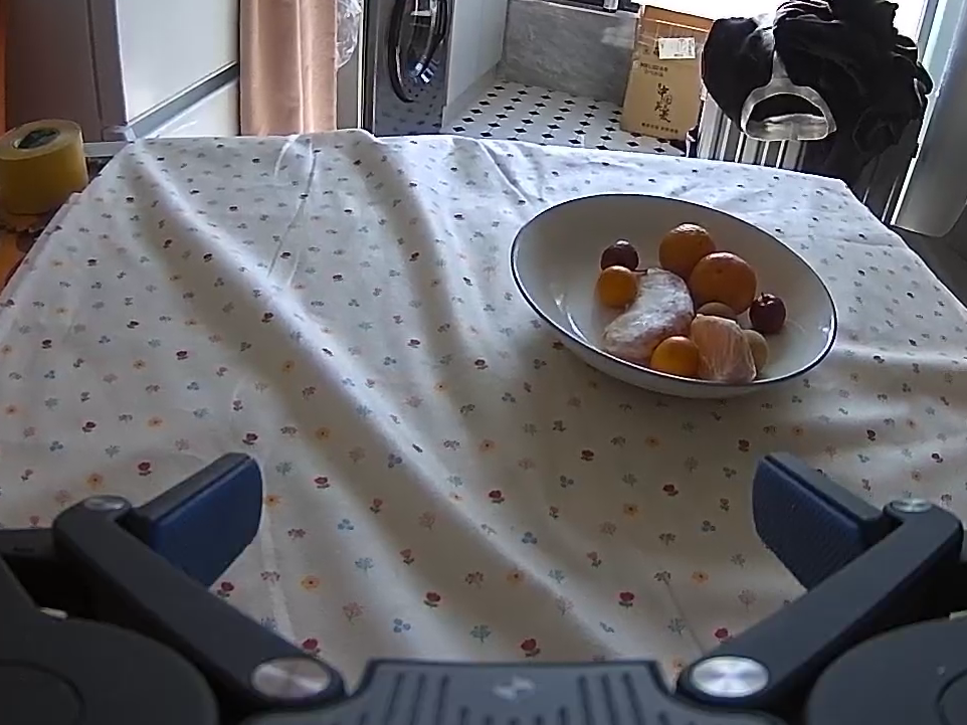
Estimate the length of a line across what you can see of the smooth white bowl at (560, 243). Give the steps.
Actual span ≈ 20.7 cm
Edges: (511, 257), (833, 337)
Span in pixels = √((833 − 511)² + (337 − 257)²) = 332 px
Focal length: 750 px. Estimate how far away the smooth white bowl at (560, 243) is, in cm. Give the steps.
Depth = focal length × actual span ÷ span in pixels = 750 × 20.7 ÷ 332 = 46.8 cm
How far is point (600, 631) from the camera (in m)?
0.285
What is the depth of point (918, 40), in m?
1.523
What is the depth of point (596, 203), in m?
0.526
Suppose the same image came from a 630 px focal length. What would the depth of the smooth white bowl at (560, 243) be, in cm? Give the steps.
Depth = focal length × actual span ÷ span in pixels = 630 × 20.7 ÷ 332 = 39.3 cm
